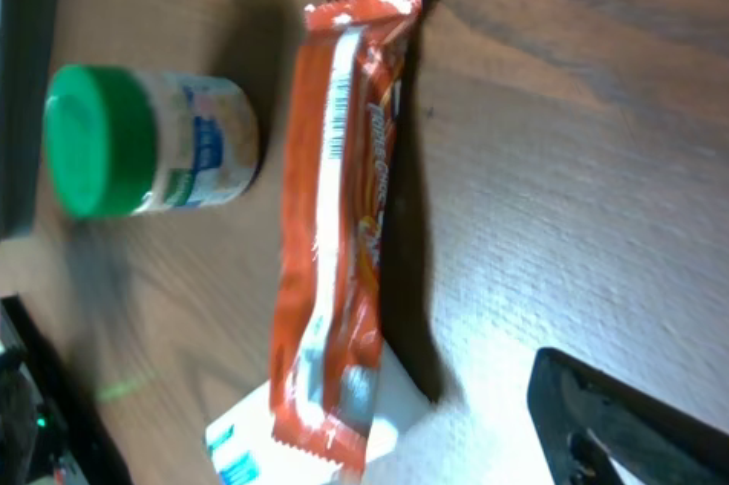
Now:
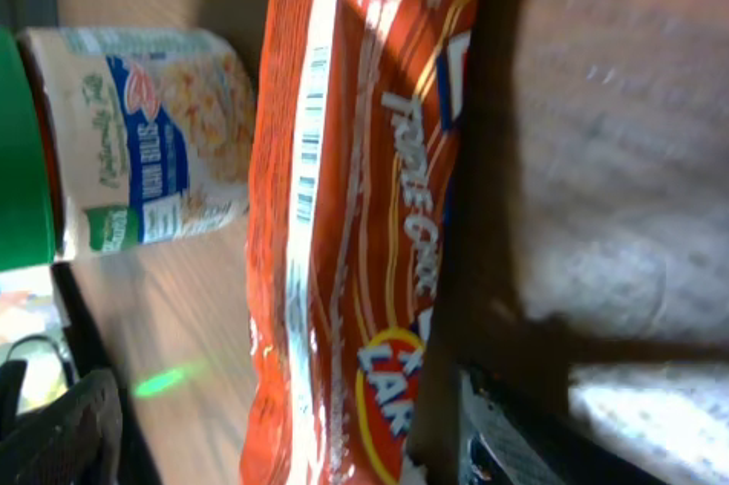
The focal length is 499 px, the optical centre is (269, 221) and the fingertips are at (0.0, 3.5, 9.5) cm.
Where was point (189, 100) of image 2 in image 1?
[224, 114]
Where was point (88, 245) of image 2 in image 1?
[163, 198]
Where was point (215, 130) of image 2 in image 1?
[237, 134]
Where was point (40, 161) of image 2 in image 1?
[153, 138]
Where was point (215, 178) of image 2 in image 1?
[236, 162]
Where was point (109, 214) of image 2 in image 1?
[183, 174]
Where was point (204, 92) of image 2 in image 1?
[231, 111]
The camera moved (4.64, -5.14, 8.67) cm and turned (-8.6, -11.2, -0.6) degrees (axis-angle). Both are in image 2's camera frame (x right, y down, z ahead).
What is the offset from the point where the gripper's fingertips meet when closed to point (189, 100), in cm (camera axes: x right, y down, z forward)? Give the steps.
In image 1: (224, 114)
Lens distortion: small
Corrected for the turn = (224, 114) rotated by (8.6, 11.2, 0.6) degrees = (324, 32)
Parallax in x = 324 − 189 = 135 px
Pixels from centre = 324 − 269 = 55 px
Depth = (focal length × move right − pixels from centre × move ahead) ÷ parallax = (499 × 4.64 − 55 × 8.67) ÷ 135 = (2315.36 − 476.85) ÷ 135 = 1838.51 ÷ 135 = 13.6 cm
Right of the camera = (x − centre x) × depth ÷ focal length = (189 − 269) × 13.6 ÷ 499 = -2.2 cm
Down from the camera = (y − centre y) × depth ÷ focal length = (100 − 221) × 13.6 ÷ 499 = -3.3 cm
Offset = (right, down, depth) − fingertips = (-2.2, -3.3, 13.6) − (0.0, 3.5, 9.5) = (-2.2, -6.8, 4.1) cm
If I closed now, would that point be between the fingertips? no
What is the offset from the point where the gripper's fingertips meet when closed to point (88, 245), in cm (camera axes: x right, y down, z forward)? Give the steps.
In image 1: (163, 198)
Lens distortion: small
Corrected for the turn = (163, 198) rotated by (8.6, 11.2, 0.6) degrees = (262, 122)
Parallax in x = 262 − 88 = 174 px
Pixels from centre = 262 − 269 = -7 px
Depth = (focal length × move right − pixels from centre × move ahead) ÷ parallax = (499 × 4.64 − (-7) × 8.67) ÷ 174 = (2315.36 − (-60.69)) ÷ 174 = 2376.05 ÷ 174 = 13.7 cm
Right of the camera = (x − centre x) × depth ÷ focal length = (88 − 269) × 13.7 ÷ 499 = -5.0 cm
Down from the camera = (y − centre y) × depth ÷ focal length = (245 − 221) × 13.7 ÷ 499 = 0.7 cm
Offset = (right, down, depth) − fingertips = (-5.0, 0.7, 13.7) − (0.0, 3.5, 9.5) = (-5.0, -2.8, 4.2) cm
If I closed now, would that point be between the fingertips? no
